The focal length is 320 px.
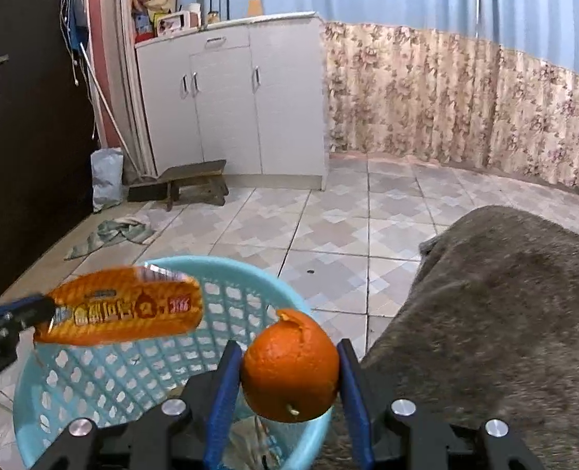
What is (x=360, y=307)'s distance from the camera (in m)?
0.942

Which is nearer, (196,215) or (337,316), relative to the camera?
(337,316)

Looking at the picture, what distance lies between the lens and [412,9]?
1.543 meters

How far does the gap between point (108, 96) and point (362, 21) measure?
1.593 meters

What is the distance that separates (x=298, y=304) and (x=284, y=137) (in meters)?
1.461

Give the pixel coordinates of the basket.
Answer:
(42, 448)

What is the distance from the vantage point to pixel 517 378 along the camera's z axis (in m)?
0.158

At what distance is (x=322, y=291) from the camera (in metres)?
1.012

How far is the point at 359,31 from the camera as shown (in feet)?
5.641

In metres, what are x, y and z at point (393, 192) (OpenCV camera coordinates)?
(0.559, -0.235, 1.663)

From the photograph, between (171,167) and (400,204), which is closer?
(400,204)

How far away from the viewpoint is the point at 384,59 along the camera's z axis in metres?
1.790

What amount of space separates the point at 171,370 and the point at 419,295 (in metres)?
0.290

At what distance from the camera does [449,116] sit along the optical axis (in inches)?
73.44

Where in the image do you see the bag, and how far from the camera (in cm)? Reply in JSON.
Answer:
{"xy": [125, 308], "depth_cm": 22.3}

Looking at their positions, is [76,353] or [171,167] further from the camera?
[171,167]

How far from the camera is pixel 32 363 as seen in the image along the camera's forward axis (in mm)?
184

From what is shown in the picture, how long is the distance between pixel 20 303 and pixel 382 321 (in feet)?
2.891

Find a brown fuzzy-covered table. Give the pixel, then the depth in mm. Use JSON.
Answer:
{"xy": [519, 318], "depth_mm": 202}

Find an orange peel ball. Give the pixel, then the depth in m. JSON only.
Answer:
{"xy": [291, 370], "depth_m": 0.101}

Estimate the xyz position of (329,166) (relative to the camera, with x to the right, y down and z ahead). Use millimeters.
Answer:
(257, -441, 2006)
